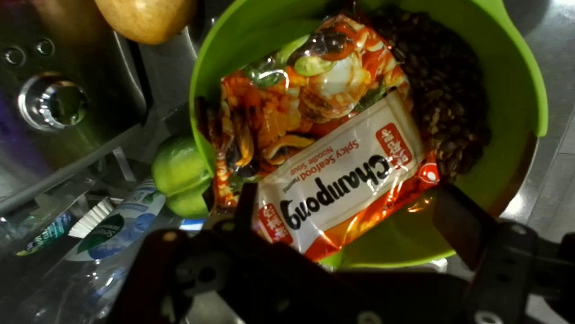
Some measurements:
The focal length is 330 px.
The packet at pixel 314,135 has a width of 5 inches.
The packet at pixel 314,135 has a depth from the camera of 8 inches.
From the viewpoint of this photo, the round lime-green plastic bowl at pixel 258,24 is 8 inches away.
